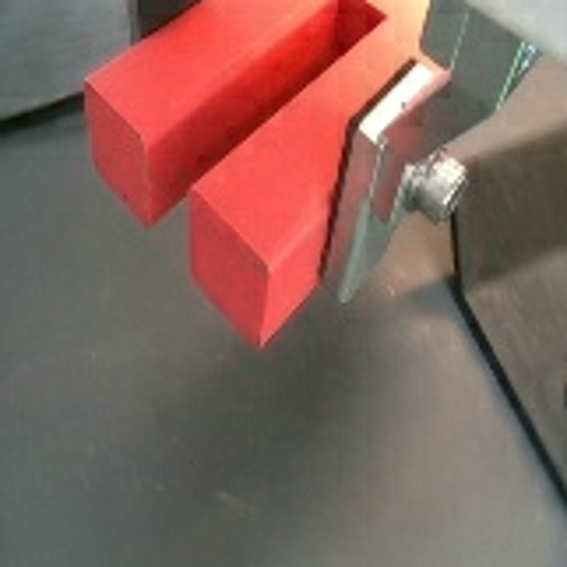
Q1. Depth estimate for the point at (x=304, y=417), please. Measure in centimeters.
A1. 22.1

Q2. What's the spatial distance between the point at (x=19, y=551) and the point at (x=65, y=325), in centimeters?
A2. 7.1

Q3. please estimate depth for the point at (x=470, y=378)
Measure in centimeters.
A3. 23.5

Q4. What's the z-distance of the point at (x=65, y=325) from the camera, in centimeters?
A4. 23.0

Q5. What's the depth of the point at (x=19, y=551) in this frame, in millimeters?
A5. 189

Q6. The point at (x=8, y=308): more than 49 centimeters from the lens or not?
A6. no

